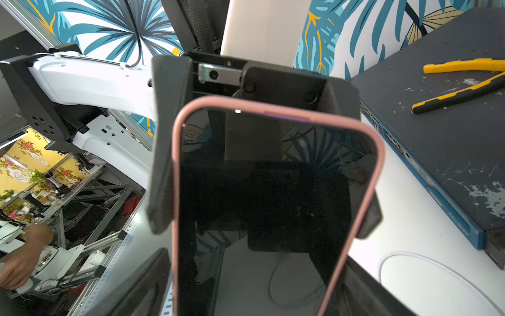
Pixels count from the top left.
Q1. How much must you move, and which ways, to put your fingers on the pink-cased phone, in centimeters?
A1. Left: 1.0 cm, then up: 7.7 cm, then back: 0.8 cm

